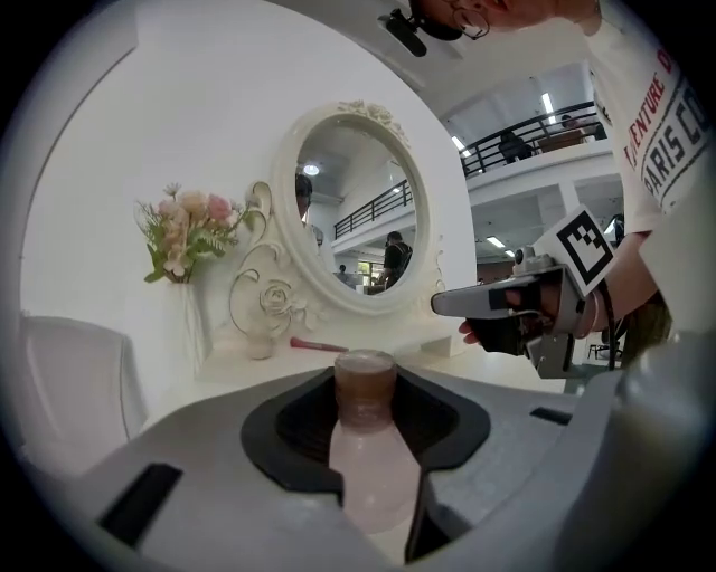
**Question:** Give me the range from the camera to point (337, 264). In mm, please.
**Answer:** Around 390 mm

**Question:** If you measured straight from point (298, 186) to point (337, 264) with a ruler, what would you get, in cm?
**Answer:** Around 20 cm

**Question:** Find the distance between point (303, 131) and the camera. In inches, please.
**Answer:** Around 12 in

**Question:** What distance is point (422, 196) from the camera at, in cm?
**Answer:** Around 57 cm

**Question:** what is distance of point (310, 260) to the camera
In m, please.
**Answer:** Around 0.33 m

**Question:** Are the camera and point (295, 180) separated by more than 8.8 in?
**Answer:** Yes

